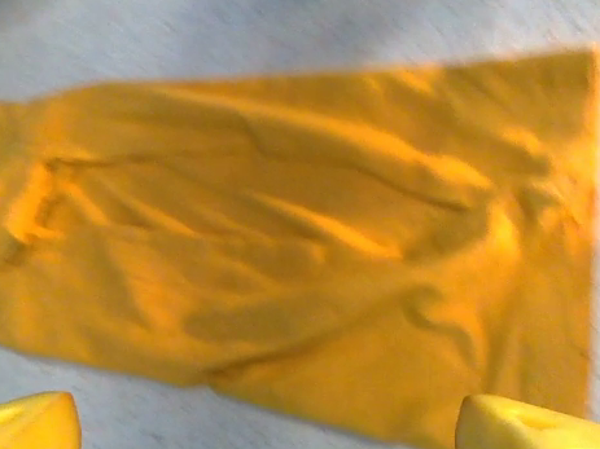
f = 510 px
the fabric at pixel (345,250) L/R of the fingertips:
Right.
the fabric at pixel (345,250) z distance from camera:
292 millimeters.
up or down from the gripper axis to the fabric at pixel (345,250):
Down.
